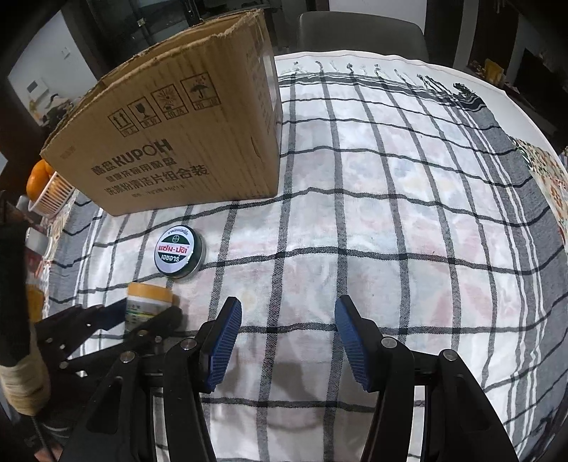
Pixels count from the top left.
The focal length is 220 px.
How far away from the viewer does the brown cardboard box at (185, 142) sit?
12.6cm
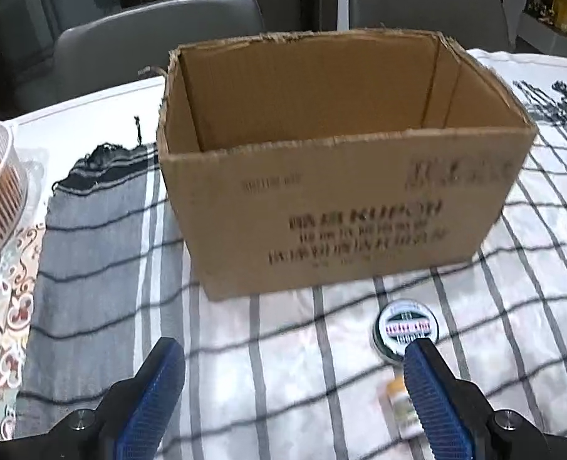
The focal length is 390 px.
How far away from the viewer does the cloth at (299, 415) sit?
24.0cm
